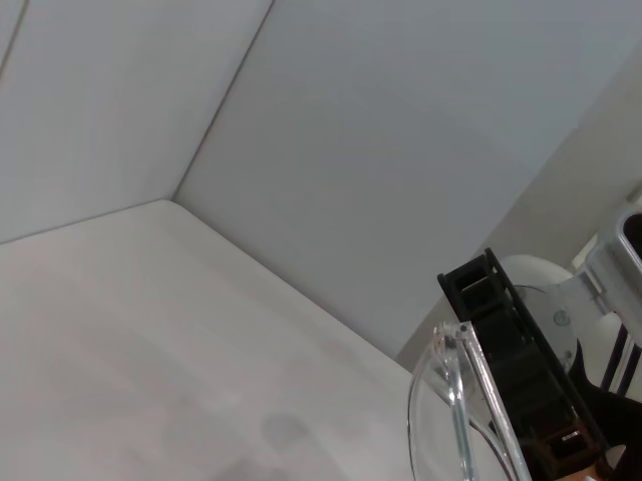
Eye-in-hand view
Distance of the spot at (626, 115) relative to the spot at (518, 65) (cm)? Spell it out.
One hundred three centimetres
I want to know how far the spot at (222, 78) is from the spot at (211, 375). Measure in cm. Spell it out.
Thirty-nine centimetres
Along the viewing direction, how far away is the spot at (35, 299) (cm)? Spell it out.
Fifty-six centimetres
